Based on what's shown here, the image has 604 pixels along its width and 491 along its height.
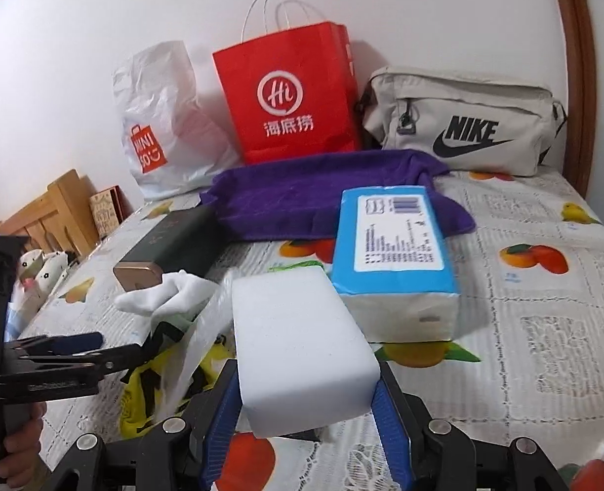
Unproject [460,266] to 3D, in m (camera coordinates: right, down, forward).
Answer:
(0.156, 0.017, 0.273)

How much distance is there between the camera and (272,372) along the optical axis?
99 millimetres

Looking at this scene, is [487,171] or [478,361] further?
[487,171]

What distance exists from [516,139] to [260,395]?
0.530 meters

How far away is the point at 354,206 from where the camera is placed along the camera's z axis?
0.285 meters

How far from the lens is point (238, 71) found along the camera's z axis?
19.43 inches

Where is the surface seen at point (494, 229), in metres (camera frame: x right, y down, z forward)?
(0.228, -0.027, 0.312)

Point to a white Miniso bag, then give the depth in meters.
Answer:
(162, 127), 0.504 meters

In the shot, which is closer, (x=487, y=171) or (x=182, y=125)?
(x=487, y=171)

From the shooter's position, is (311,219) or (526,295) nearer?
(526,295)

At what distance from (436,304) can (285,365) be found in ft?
0.421

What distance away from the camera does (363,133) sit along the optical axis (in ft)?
1.820

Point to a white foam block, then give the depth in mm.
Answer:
(296, 335), 113 mm

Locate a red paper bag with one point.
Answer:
[291,98]

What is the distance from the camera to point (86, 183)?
0.895 m

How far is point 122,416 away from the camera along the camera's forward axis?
6.91 inches

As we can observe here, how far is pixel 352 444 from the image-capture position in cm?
15.7

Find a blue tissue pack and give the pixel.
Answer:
(394, 261)

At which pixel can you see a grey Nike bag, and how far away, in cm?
(459,122), 41.8 cm

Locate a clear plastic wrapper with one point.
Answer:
(197, 349)

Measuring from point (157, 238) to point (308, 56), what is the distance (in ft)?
1.246

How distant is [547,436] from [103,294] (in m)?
0.517

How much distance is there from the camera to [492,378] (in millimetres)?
169
